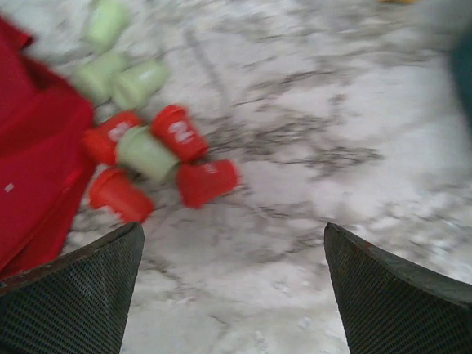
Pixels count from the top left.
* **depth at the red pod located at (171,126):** 25.1 centimetres
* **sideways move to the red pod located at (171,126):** 4.4 centimetres left
